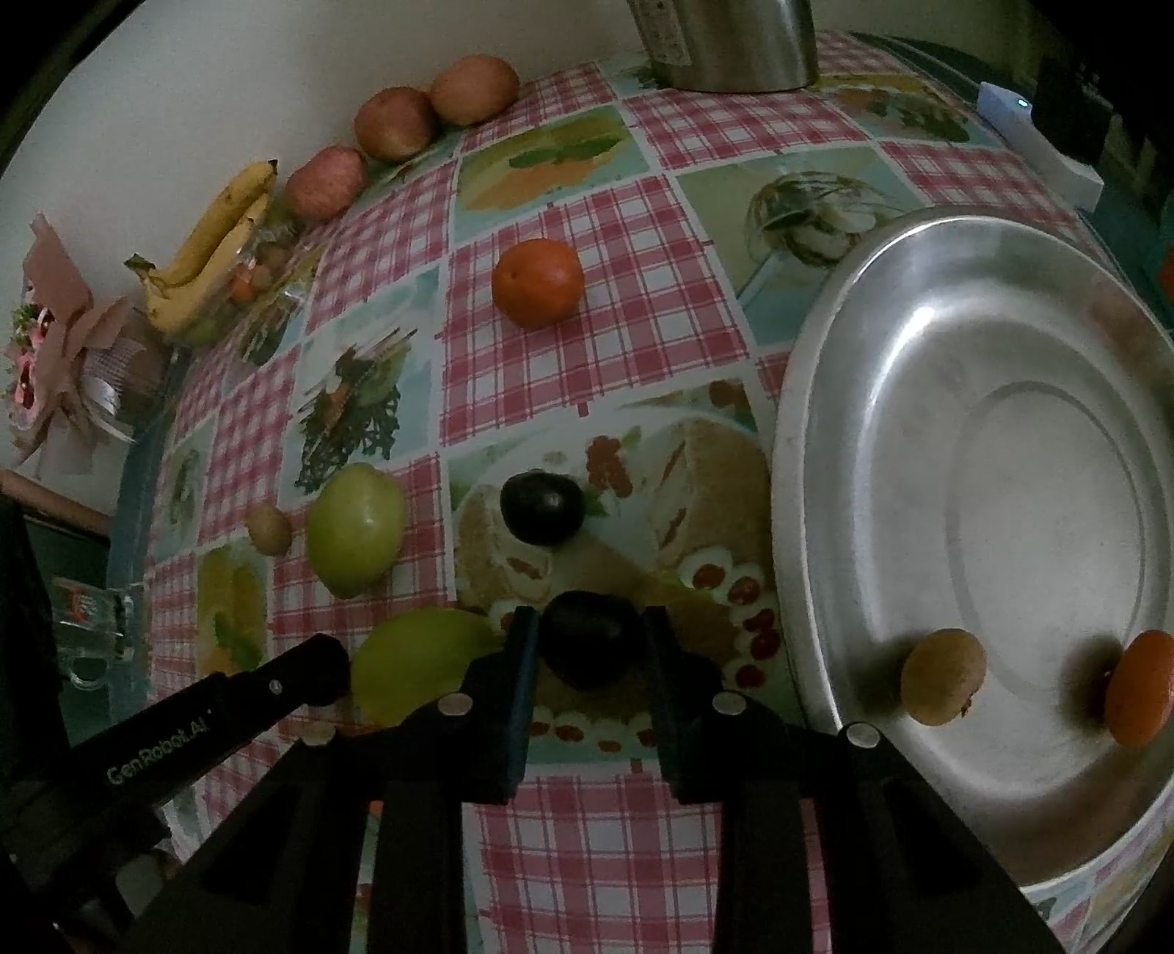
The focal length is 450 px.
Query: After spinning the image a full circle, would the brown fruit near (943,671) lie left or right of centre?
Result: right
Query: If you swept your eyes down from the top edge of the picture, which of the brown fruit near (943,671) or the dark fruit near (544,508) would you come to first?
Result: the dark fruit
Query: Would the brown fruit near (943,671) need a longer hook than the dark fruit near (544,508) to pull it in to the camera?
Result: no
Query: If the arm must stay on the far side of the dark fruit near (544,508) from the brown fruit near (943,671), which side of the dark fruit near (544,508) should it be on, left or right?
Result: left
